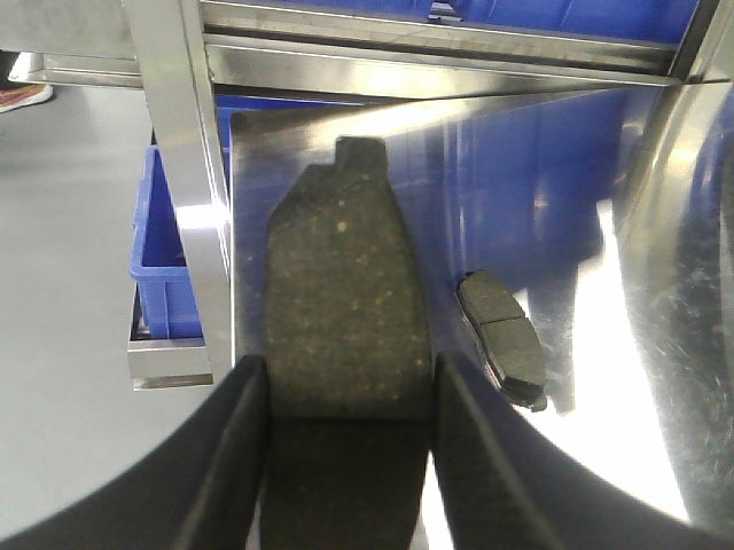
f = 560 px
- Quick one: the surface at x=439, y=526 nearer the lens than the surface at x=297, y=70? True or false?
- true
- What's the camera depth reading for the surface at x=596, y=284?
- ~16.6 inches
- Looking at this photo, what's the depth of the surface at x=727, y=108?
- ~25.2 inches
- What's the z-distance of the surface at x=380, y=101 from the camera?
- ~24.8 inches
